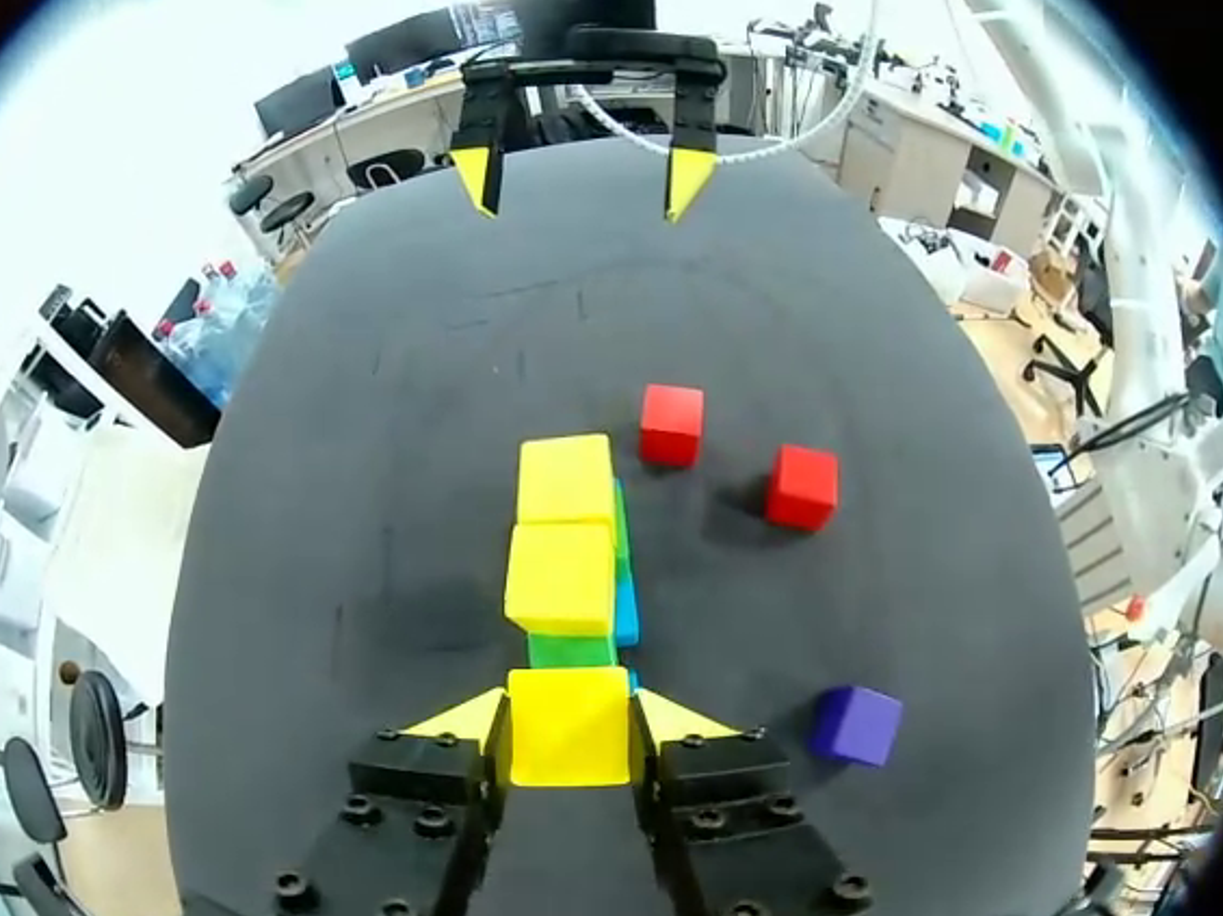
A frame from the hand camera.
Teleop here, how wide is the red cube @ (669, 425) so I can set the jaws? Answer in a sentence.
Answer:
A grasp on the red cube @ (669, 425) requires a jaw opening of about 3.2 centimetres.
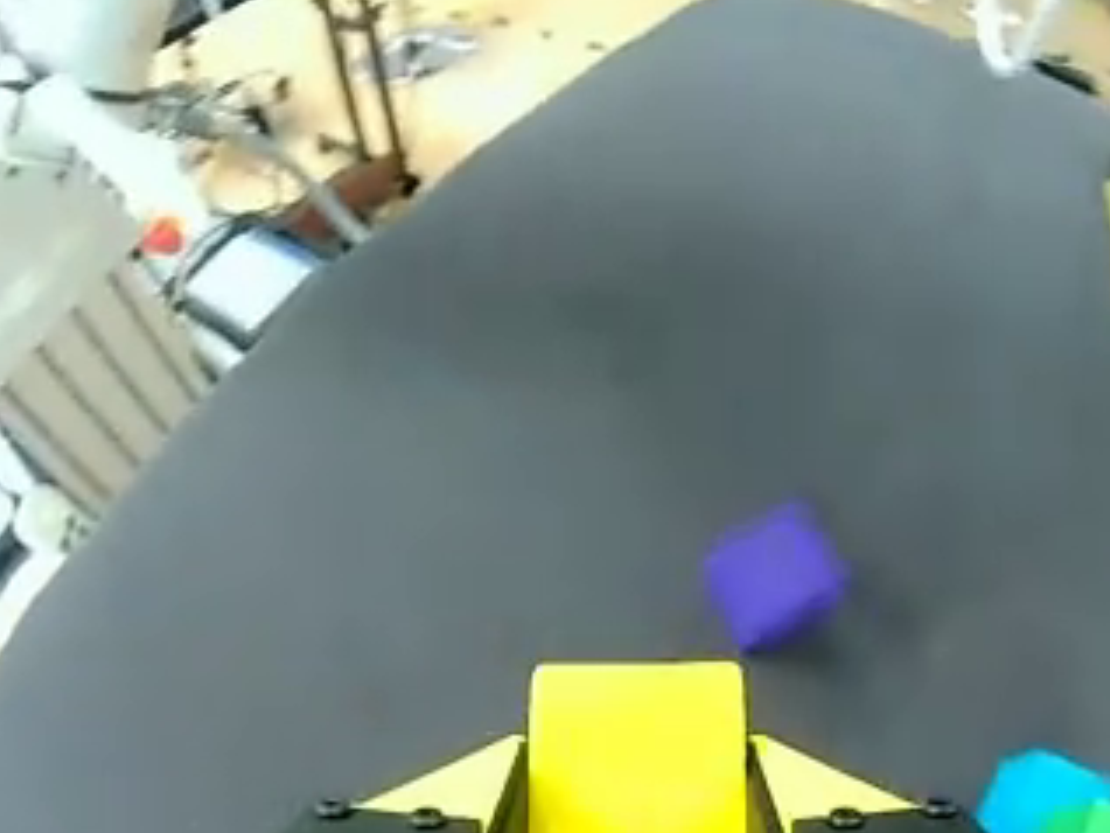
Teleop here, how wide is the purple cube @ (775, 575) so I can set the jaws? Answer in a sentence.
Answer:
A grasp on the purple cube @ (775, 575) requires a jaw opening of about 3.7 centimetres.
